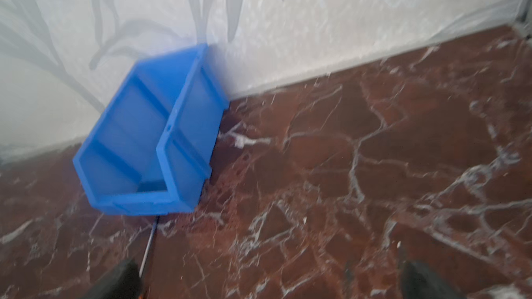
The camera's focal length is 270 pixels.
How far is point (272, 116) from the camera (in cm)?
44.8
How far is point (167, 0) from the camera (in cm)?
42.7
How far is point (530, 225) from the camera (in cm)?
24.9
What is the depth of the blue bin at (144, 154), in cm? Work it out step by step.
Real size: about 18.8 cm
Edges: (111, 101), (208, 164)
Apparent size = sqrt((208 - 111)^2 + (164 - 101)^2) = 116 px
Distance = focal length * real size / apparent size = 270 * 18.8 / 116 = 43.8 cm
